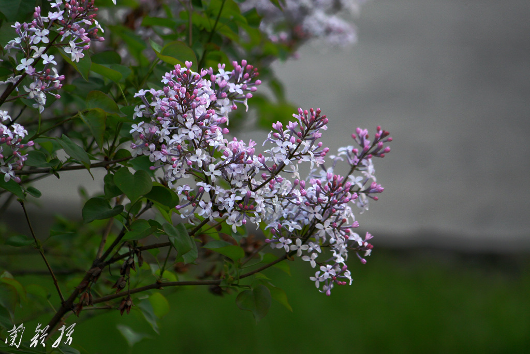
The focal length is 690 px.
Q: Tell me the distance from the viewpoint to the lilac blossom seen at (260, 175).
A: ~53.1 cm.
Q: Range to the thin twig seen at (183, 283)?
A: ~54.4 cm.
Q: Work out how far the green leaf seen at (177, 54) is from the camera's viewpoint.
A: ~57.2 cm.
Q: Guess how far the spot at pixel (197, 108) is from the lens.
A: ~51.0 cm.
